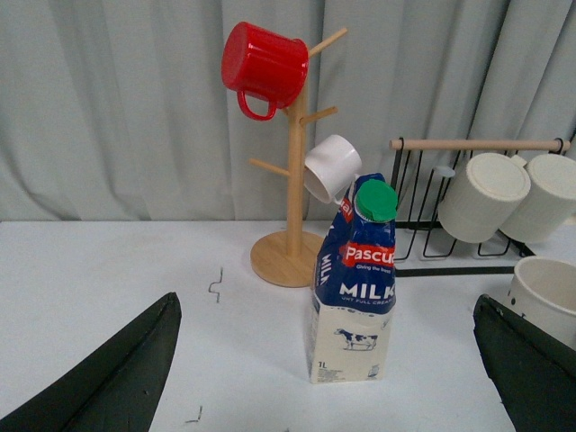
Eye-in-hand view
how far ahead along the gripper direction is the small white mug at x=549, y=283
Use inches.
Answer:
about 9.6 inches
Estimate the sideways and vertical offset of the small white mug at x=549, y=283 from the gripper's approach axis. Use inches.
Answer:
11.6 inches to the right; 7.8 inches down
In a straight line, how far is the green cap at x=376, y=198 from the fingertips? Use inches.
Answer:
about 6.9 inches
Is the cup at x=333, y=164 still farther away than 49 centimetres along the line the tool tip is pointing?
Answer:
nope
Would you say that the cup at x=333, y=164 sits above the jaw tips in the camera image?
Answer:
yep
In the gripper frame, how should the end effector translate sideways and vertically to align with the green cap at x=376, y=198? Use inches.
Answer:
2.2 inches to the right; 1.9 inches down
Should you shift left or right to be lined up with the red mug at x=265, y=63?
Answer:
left
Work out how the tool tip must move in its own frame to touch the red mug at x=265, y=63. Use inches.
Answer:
1.2 inches to the left; 1.1 inches up; 11.7 inches forward
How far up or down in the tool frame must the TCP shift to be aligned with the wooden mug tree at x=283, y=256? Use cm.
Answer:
23.6 centimetres down
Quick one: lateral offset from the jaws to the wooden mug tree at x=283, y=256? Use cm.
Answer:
1.6 centimetres to the left
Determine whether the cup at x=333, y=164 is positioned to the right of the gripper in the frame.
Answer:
yep
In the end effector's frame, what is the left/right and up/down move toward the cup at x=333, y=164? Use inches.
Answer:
2.0 inches to the right; 3.8 inches down
